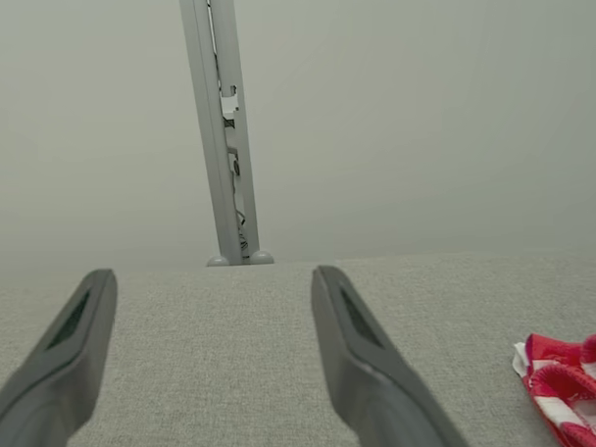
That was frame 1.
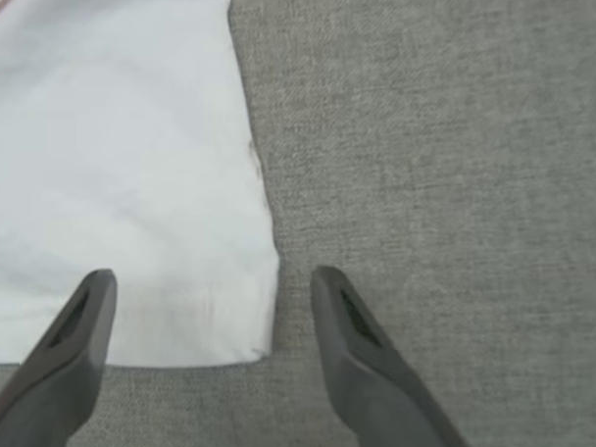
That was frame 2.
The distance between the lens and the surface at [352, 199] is 11 cm.
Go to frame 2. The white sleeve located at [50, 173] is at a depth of 12 cm.
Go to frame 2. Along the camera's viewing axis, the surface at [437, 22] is 12 cm out.
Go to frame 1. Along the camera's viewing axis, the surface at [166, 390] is 29 cm out.
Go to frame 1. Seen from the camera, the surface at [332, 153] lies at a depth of 73 cm.
